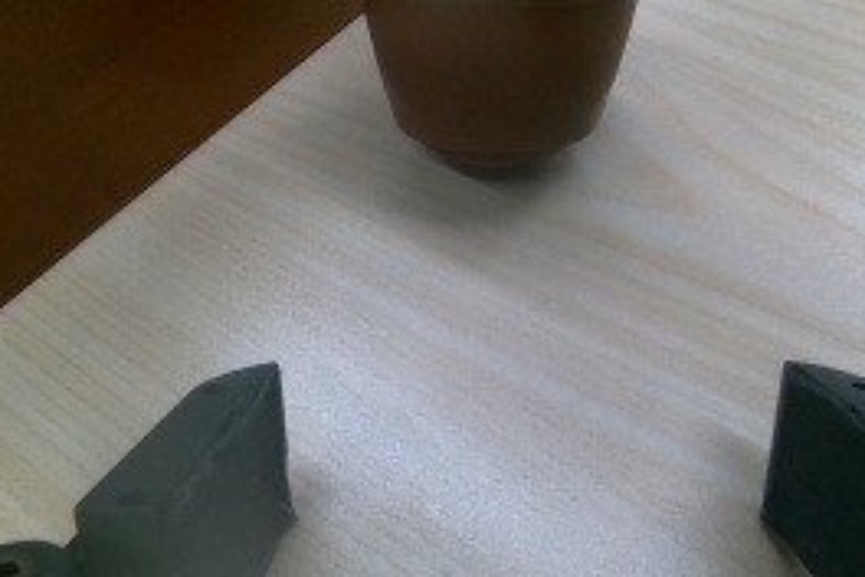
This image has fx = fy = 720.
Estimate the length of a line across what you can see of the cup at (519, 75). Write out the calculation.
Actual size ≈ 3.8 cm
Edge pixels: (381, 75), (614, 75)
Apparent size = 614 - 381 = 233 px
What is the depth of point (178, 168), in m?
0.139
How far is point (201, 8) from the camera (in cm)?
12.5
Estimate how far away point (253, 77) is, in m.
0.144
